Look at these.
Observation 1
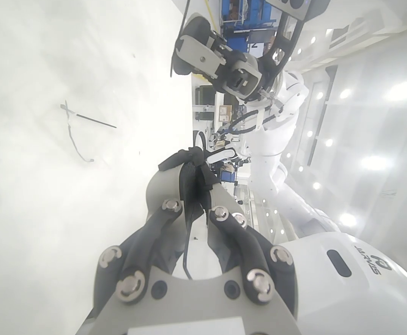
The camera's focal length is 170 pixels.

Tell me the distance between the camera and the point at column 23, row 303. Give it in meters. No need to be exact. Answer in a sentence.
It's 0.2 m away.
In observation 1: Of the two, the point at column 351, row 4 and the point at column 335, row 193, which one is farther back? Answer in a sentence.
The point at column 335, row 193 is the farther one.
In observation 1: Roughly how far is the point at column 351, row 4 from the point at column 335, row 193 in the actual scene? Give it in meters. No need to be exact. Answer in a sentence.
It comes to 4.6 m.
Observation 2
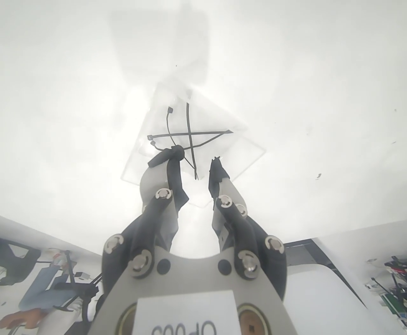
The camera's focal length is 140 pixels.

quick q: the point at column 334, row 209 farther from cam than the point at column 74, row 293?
nope
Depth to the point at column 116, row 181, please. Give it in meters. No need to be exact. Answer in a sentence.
That's 0.2 m.
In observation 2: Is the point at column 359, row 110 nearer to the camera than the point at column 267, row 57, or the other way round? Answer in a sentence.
It looks like the point at column 267, row 57 is nearer.
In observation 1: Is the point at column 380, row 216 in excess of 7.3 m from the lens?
nope
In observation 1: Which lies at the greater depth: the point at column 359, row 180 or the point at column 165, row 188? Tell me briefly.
Looks like the point at column 359, row 180.
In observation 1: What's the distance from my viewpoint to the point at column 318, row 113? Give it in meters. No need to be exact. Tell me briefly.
Around 5.6 m.
